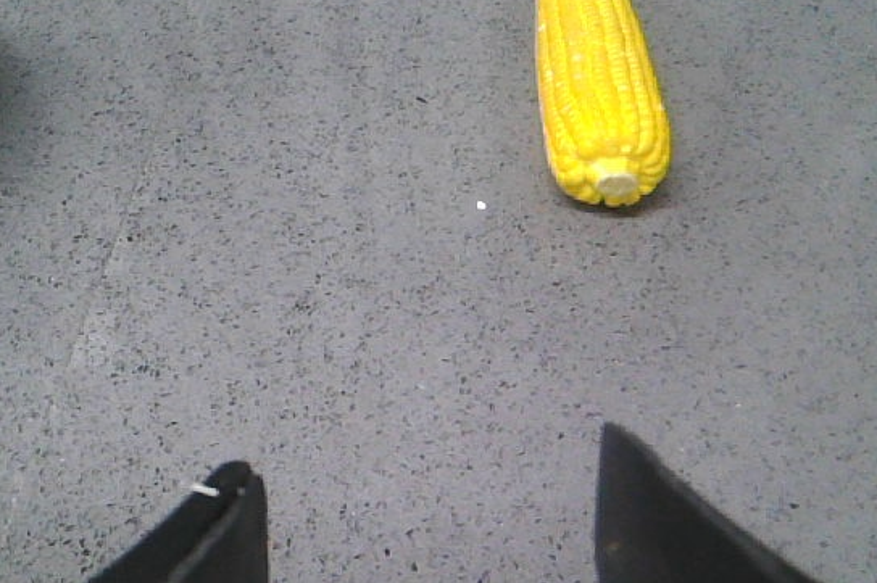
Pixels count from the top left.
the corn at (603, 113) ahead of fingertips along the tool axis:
23.3 cm
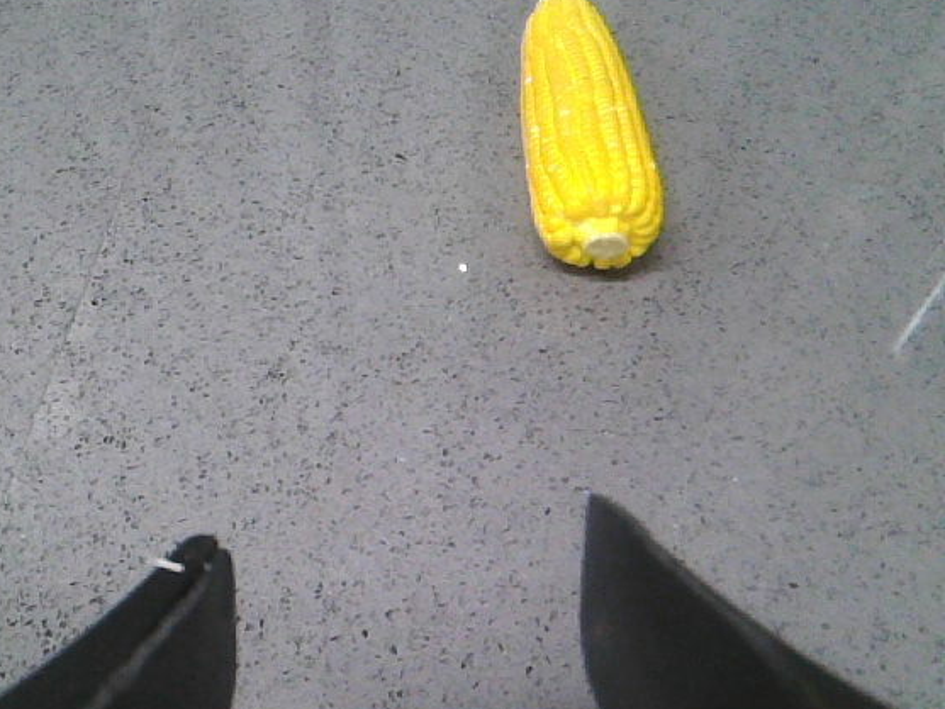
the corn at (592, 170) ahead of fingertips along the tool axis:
23.4 cm
